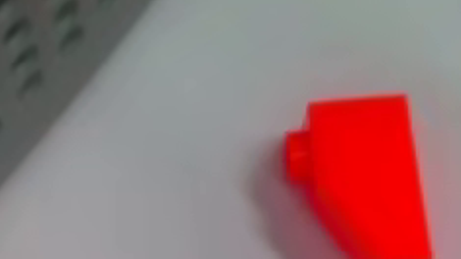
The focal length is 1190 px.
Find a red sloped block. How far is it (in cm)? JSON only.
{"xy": [354, 155], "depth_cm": 21.7}
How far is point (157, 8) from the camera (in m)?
0.243
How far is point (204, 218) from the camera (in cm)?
22.5
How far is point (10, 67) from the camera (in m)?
0.182
